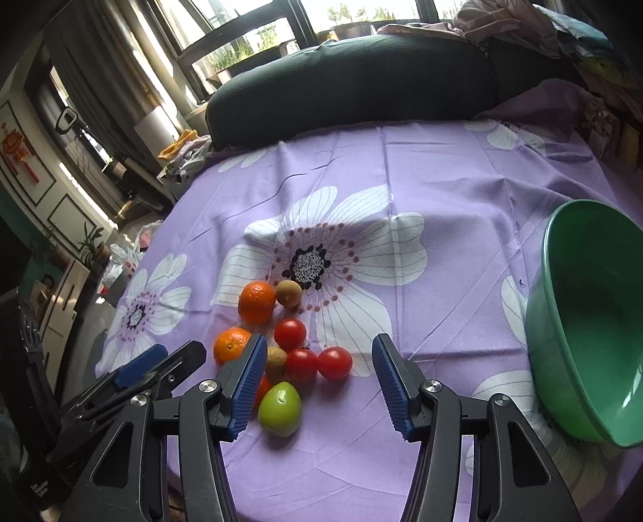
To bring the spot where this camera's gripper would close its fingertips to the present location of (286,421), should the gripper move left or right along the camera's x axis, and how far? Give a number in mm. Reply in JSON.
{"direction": "left", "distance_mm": 26}

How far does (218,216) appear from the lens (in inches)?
15.62

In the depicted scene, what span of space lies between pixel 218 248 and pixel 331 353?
24.4 centimetres

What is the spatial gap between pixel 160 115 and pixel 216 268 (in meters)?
1.059

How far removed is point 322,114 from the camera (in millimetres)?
482

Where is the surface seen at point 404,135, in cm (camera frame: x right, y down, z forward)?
(15.0, -25.1, 37.6)

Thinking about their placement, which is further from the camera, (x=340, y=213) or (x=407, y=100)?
(x=407, y=100)

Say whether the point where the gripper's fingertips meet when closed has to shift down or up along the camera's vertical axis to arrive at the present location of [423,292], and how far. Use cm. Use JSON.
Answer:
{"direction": "up", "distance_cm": 2.2}

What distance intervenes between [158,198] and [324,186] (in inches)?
52.16

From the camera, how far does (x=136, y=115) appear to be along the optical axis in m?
0.814

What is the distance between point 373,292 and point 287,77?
548 millimetres

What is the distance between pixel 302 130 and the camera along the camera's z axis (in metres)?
0.519

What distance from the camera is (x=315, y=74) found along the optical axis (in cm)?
42.4

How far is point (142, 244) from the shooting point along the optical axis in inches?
24.93

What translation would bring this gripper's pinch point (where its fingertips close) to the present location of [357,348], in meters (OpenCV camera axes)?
(0.029, 0.025, 0.071)

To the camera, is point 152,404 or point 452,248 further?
point 452,248

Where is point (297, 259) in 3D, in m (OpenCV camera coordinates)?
(-0.025, -0.017, 0.266)

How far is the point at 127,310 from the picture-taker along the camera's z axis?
1.152ft

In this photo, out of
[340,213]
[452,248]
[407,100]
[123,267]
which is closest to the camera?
[452,248]

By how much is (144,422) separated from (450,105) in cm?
62.1

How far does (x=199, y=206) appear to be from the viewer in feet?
1.490

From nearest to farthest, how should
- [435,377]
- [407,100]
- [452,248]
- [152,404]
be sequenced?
[152,404]
[435,377]
[452,248]
[407,100]

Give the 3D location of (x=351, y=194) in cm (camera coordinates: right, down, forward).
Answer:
(3.7, -9.9, 29.2)

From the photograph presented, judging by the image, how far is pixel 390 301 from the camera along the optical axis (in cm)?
21.1

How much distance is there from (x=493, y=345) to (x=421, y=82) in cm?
51.7

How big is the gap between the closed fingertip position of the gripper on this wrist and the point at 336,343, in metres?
0.087

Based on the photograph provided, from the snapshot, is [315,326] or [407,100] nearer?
[315,326]
